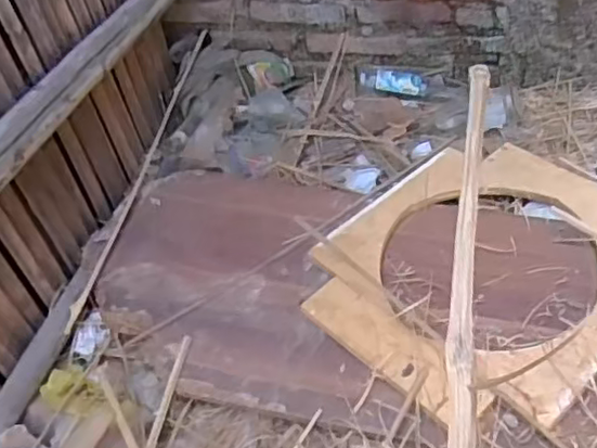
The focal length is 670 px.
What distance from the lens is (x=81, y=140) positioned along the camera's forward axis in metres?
1.18

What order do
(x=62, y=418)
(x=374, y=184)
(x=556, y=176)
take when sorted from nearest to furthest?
(x=62, y=418)
(x=556, y=176)
(x=374, y=184)

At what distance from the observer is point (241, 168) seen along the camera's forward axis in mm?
1301

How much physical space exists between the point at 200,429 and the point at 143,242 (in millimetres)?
350

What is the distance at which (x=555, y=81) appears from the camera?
133.7 cm

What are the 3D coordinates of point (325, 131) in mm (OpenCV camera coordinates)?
(55, -182, 1325)

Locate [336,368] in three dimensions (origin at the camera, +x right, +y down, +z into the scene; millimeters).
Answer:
(53, 197, 923)

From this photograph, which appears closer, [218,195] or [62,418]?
[62,418]

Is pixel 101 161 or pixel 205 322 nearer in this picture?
pixel 205 322

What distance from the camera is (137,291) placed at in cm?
108.7

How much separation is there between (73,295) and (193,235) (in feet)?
0.67

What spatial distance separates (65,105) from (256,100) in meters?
0.44

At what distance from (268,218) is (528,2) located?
0.65 metres

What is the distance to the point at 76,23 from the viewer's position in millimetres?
1151

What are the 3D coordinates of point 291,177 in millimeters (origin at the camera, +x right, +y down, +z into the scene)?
(-10, -87, 1260)

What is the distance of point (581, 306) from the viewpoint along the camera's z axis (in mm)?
892

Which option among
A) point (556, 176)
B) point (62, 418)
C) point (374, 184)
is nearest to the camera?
point (62, 418)

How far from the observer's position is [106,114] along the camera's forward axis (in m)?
1.24

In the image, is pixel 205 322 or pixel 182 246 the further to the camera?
pixel 182 246

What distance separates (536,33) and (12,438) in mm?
1119

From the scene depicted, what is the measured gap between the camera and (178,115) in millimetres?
1375

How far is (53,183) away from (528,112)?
2.834 feet

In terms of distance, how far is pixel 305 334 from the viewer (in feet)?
3.23
